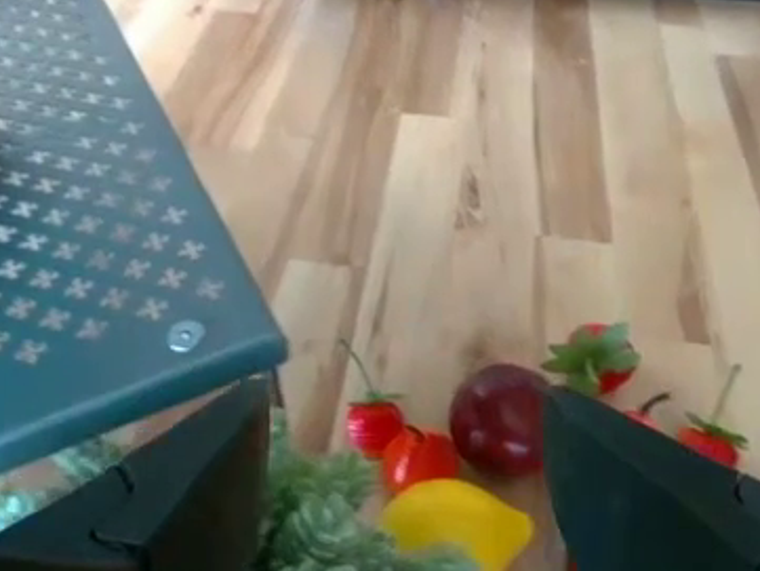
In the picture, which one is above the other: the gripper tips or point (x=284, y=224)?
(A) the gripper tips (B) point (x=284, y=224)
B
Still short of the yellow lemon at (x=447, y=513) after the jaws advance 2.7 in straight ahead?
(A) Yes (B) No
A
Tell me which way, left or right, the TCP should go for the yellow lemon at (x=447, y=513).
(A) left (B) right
B
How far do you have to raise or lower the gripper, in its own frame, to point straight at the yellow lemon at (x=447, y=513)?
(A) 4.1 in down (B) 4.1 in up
A
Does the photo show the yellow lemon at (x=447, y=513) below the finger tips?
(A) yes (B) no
A
